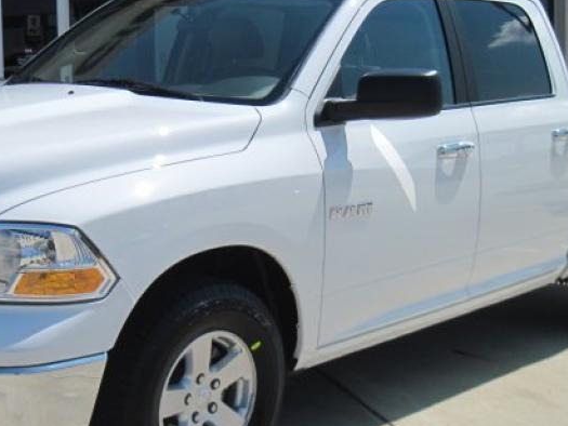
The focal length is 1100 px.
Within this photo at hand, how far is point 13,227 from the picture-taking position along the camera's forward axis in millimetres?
3368

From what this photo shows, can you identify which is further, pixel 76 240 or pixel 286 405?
pixel 286 405

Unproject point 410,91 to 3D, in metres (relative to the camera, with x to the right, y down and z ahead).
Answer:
(0.49, -0.47, 4.31)

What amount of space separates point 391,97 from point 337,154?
30cm

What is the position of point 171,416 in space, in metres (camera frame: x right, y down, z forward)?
(-0.40, 0.72, 3.82)

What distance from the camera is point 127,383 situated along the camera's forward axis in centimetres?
356

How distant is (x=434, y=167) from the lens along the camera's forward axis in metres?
4.90

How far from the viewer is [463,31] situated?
5.48m

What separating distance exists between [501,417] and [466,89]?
61.4 inches

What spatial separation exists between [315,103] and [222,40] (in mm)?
619

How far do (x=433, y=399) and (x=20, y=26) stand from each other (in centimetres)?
1067

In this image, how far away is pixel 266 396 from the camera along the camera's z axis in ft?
13.5

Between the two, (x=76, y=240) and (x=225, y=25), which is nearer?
(x=76, y=240)

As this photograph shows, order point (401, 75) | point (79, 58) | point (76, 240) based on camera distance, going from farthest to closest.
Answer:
point (79, 58) > point (401, 75) > point (76, 240)

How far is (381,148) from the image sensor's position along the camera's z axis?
182 inches

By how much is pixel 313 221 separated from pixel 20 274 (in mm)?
1301

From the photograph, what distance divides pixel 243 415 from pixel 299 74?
1366mm

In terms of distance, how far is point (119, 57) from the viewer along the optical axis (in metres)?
4.88

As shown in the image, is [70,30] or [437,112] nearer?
[437,112]

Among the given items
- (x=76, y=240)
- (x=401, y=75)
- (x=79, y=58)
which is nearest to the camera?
(x=76, y=240)

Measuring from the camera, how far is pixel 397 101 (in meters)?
4.33

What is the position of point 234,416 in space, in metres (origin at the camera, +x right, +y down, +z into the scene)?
(-0.18, 0.76, 4.05)

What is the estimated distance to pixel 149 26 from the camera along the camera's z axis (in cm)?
503
